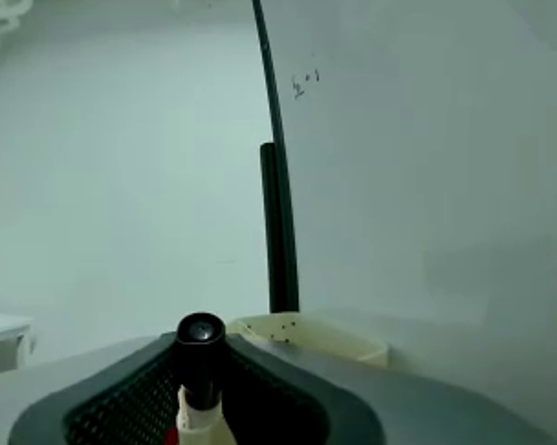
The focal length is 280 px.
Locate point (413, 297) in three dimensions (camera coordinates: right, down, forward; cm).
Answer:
(6.6, 3.6, 13.6)

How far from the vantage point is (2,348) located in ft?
3.362

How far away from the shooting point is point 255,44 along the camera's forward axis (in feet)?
6.080

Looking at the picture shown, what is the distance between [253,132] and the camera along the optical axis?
1.744 meters

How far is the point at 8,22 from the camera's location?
1.119 metres

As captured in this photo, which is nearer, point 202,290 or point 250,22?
point 202,290

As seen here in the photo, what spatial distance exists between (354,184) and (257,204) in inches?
60.02

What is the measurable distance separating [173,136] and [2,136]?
125.3 centimetres

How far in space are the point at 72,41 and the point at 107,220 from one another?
1485 mm

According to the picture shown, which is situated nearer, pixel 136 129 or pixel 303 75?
pixel 303 75

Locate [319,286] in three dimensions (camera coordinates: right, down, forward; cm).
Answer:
(3.2, 4.8, 21.6)

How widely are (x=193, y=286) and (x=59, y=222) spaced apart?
0.911 m

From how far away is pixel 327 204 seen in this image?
0.206 m

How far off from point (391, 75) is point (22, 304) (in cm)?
197.1

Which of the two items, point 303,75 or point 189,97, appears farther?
point 189,97

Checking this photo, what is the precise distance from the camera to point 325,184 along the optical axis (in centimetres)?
20.8

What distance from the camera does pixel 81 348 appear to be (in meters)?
1.286

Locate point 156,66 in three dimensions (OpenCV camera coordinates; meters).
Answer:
(-0.800, -1.093, 1.609)

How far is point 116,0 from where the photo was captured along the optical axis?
1578 millimetres

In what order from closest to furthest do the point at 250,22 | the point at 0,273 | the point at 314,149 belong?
the point at 314,149 < the point at 0,273 < the point at 250,22

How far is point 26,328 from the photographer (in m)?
1.088

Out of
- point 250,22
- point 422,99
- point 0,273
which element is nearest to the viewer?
point 422,99

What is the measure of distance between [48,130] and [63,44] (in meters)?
0.775
